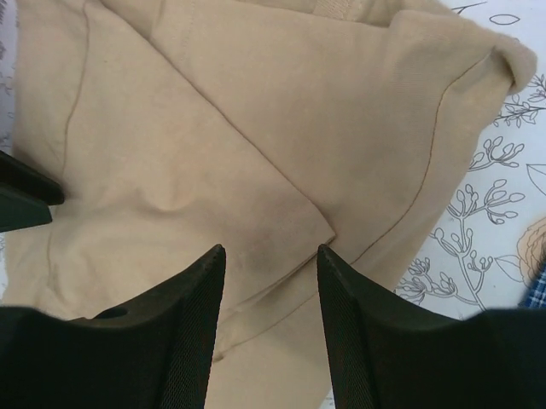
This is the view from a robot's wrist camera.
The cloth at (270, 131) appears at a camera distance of 0.186 metres.
